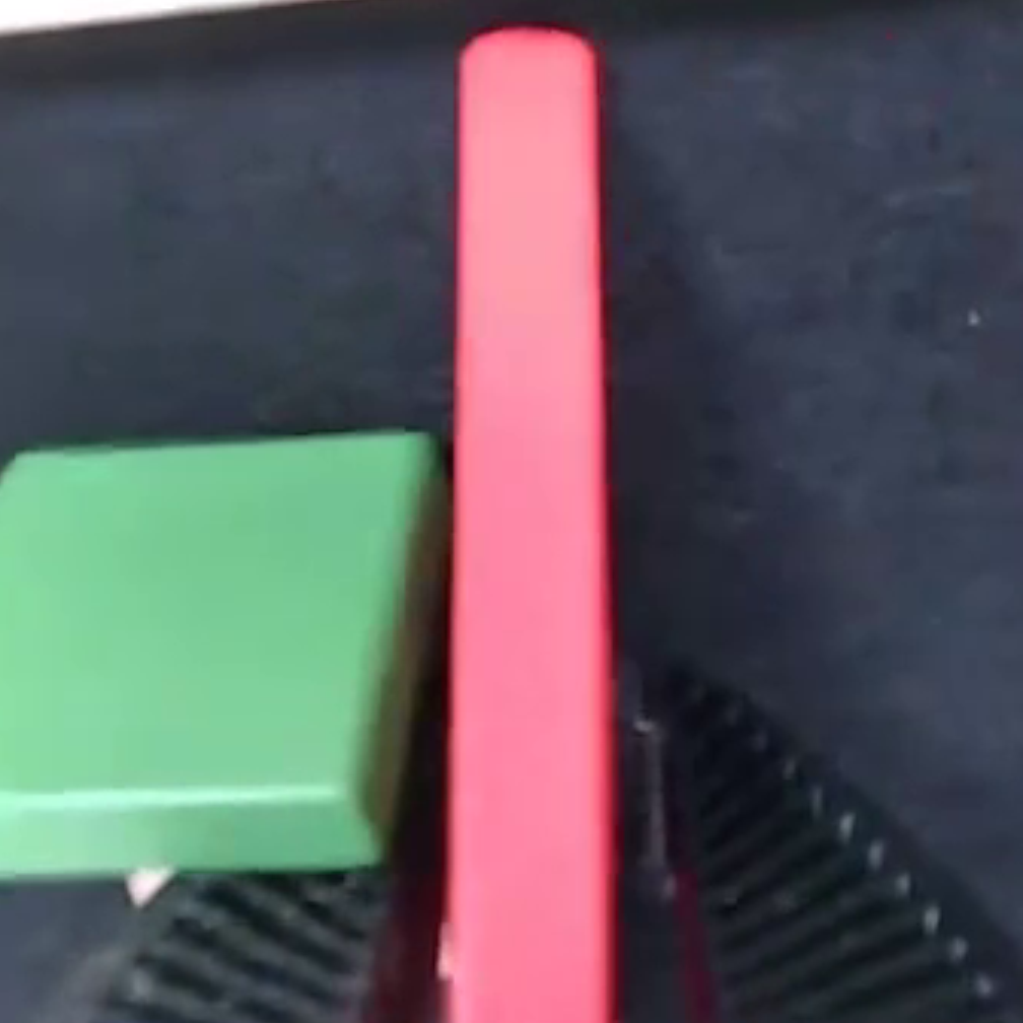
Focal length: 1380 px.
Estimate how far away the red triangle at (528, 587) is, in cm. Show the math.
Actual size ≈ 1.1 cm
Edges: (452, 587), (610, 587)
Size in pixels = 610 − 452 = 158 px
Distance = focal length × actual size ÷ size in pixels = 1380 × 1.1 ÷ 158 = 9.6 cm
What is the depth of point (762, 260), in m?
0.10
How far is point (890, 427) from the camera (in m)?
0.11
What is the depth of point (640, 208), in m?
0.10
